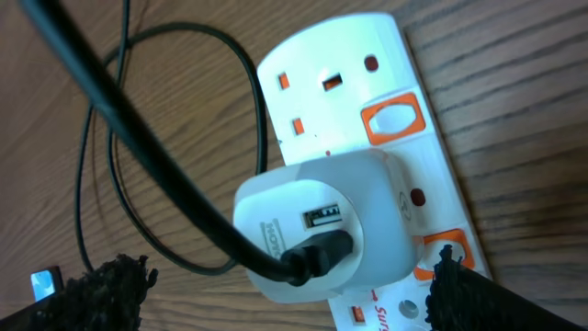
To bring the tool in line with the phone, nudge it left.
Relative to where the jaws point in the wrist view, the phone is 20.2 centimeters down.
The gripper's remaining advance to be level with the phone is 19.0 centimeters.
